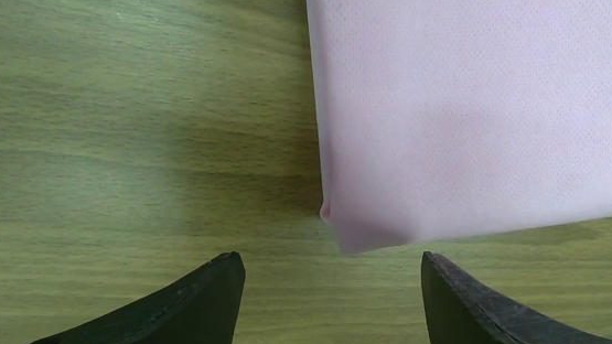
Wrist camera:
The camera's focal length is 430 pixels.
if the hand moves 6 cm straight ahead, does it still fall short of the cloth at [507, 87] No.
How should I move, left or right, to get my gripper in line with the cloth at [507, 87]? Right.
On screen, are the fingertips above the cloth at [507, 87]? No.
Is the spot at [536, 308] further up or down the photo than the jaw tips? Down.
